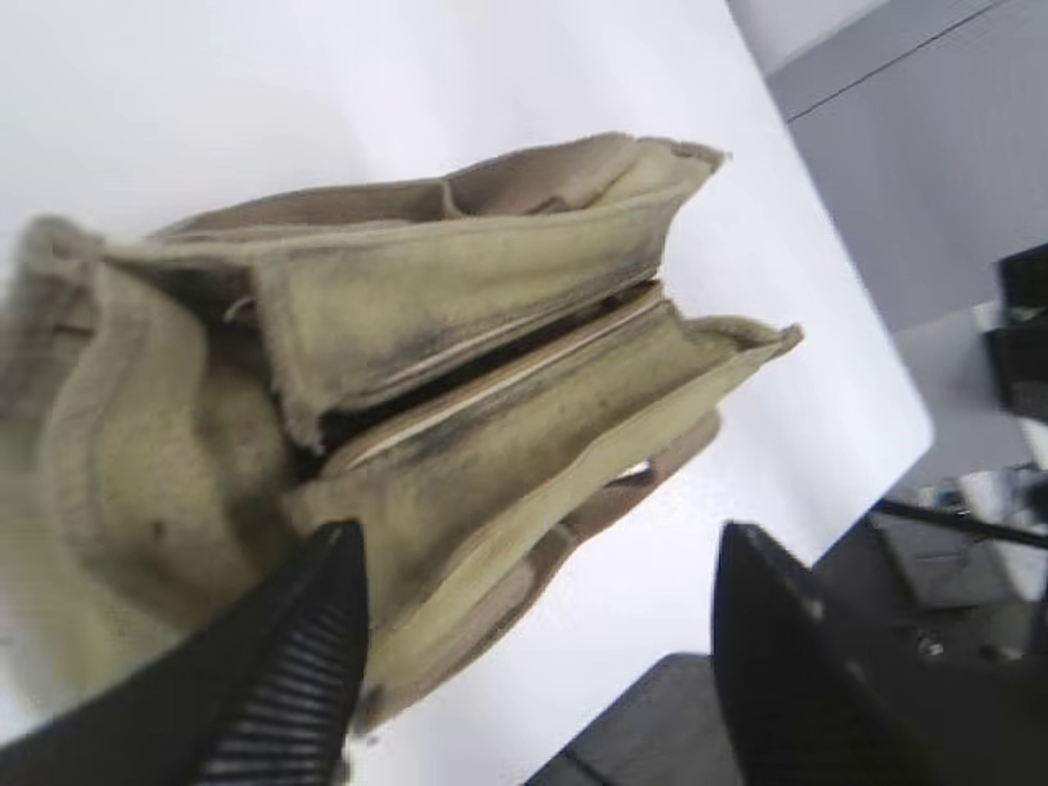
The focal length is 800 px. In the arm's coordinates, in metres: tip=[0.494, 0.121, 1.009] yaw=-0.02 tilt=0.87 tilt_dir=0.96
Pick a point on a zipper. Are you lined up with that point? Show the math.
Zipper: at (495, 379)
Going straight down, the gripper lands at: (391, 610)
Error right in the image ≈ 0.031 m
Error up in the image ≈ 0.058 m
Image right, in the arm's axes = (cos(yaw), sin(yaw)) = (cos(-0.02), sin(-0.02)) = (1.000, -0.020)
Image up, in the arm's axes = (-sin(yaw), cos(yaw)) = (0.020, 1.000)
Move = error right * image right + error up * image up = 0.031 * (1.000, -0.020) + 0.058 * (0.020, 1.000) = (0.032, 0.057) m
New position = tip + move = (0.494, 0.121) + (0.032, 0.057) = (0.526, 0.178) m
Distance to move = sqrt(0.032^2 + 0.057^2) = 0.065 m
Lined up (within 0.02 m)? 0.065 >= 0.02, so no
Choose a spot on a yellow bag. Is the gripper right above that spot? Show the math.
Yellow bag: at (460, 295)
Going straight down, the gripper lands at: (391, 610)
Error right in the image ≈ 0.014 m
Error up in the image ≈ 0.073 m
Image right, in the arm's axes = (cos(yaw), sin(yaw)) = (cos(-0.02), sin(-0.02)) = (1.000, -0.020)
Image up, in the arm's axes = (-sin(yaw), cos(yaw)) = (0.020, 1.000)
Move = error right * image right + error up * image up = 0.014 * (1.000, -0.020) + 0.073 * (0.020, 1.000) = (0.015, 0.073) m
New position = tip + move = (0.494, 0.121) + (0.015, 0.073) = (0.509, 0.194) m
Distance to move = sqrt(0.015^2 + 0.073^2) = 0.075 m
Lined up (within 0.02 m)? 0.075 >= 0.02, so no
